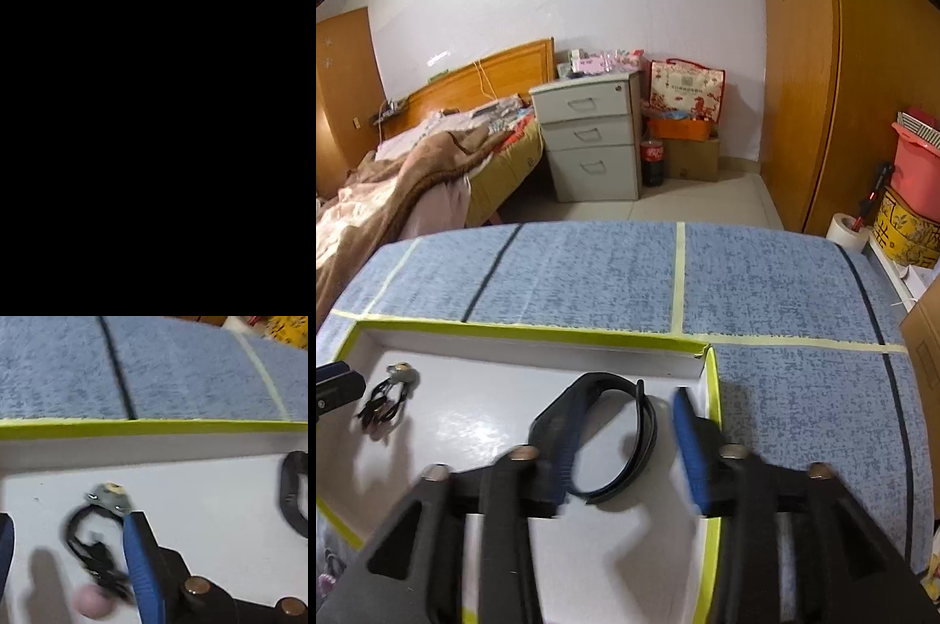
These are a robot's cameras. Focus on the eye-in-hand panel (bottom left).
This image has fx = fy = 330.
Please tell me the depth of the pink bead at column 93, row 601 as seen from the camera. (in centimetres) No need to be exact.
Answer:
It's roughly 13 centimetres from the lens.
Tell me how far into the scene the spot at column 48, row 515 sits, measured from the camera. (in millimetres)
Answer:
Roughly 153 millimetres.
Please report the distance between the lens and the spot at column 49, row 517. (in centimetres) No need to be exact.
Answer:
It's about 15 centimetres away.
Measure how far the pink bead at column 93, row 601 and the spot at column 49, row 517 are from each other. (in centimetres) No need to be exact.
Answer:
Approximately 5 centimetres.
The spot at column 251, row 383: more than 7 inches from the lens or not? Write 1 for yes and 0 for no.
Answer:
1
